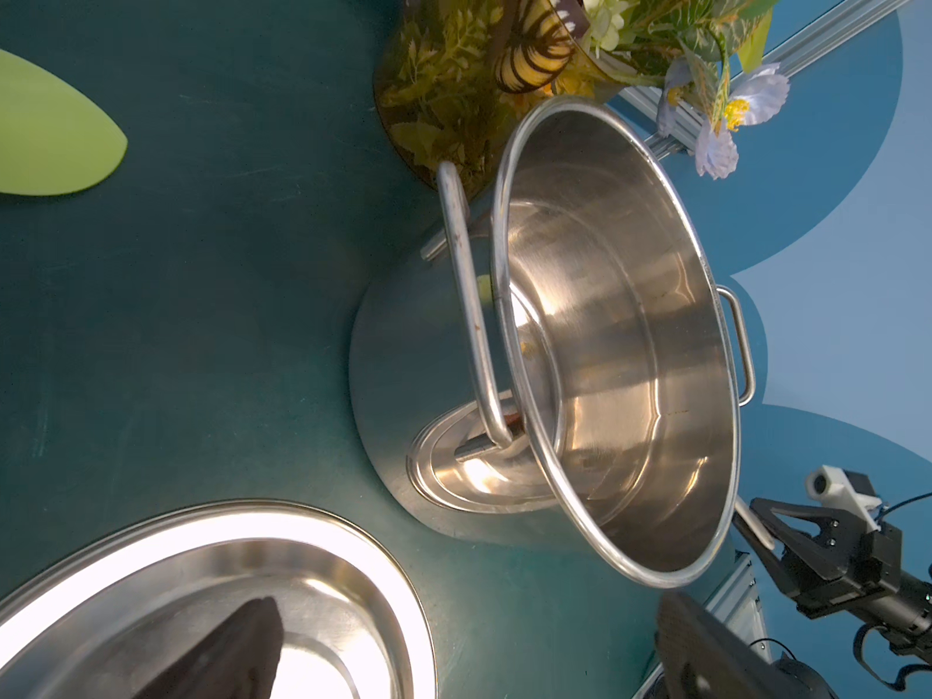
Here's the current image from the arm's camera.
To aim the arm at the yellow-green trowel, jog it 8.8 inches left and 3.9 inches up.
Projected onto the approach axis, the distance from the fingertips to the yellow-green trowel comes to 6.1 inches.
